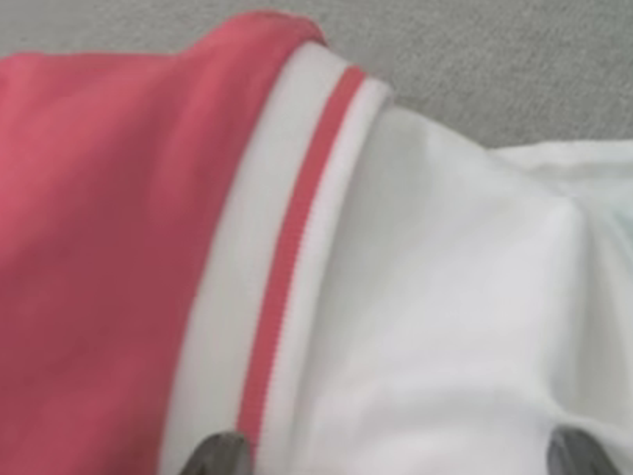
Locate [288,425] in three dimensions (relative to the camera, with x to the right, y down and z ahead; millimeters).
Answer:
(-4, 27, 106)

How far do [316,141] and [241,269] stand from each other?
2.6cm

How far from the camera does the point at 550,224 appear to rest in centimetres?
12.1

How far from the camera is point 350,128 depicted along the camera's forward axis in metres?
0.129

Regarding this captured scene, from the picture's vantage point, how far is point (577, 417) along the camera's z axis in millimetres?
99

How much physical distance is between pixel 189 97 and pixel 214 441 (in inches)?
2.35

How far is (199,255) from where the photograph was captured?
4.66 inches

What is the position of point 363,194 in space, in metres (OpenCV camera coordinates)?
(0.008, -0.007, 0.127)

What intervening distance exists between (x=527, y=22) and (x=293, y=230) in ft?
0.428

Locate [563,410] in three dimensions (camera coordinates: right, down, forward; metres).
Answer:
(0.034, 0.023, 0.099)

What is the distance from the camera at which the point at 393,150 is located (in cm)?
13.2

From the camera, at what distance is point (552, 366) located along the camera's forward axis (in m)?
0.103

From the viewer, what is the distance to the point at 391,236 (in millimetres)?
124

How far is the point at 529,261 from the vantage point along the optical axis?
11.7cm

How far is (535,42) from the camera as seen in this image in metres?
0.212

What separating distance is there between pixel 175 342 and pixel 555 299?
0.056m
